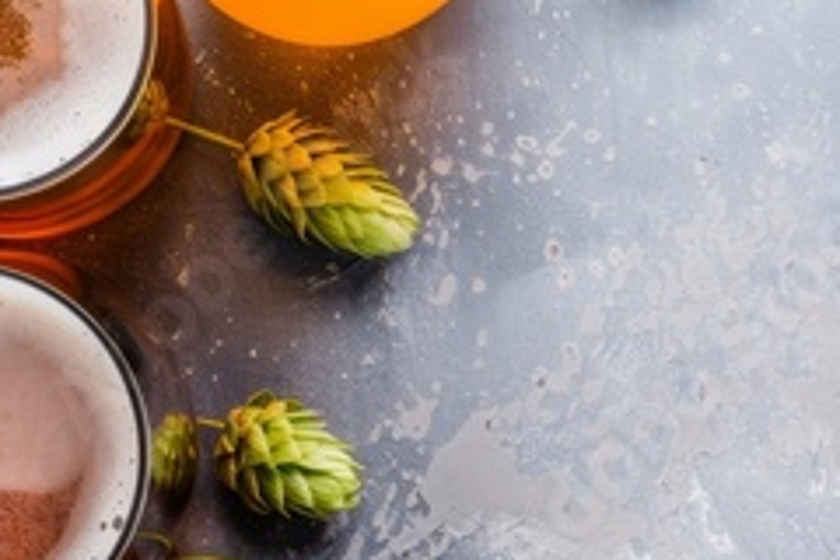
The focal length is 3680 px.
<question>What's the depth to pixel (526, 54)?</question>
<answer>about 807 millimeters</answer>
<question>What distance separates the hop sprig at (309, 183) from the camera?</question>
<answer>about 786 millimeters</answer>
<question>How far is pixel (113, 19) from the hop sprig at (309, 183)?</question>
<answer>about 54 millimeters</answer>
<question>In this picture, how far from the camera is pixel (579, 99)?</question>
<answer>about 806 millimeters</answer>
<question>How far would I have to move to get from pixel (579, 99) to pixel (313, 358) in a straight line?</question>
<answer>about 81 millimeters</answer>
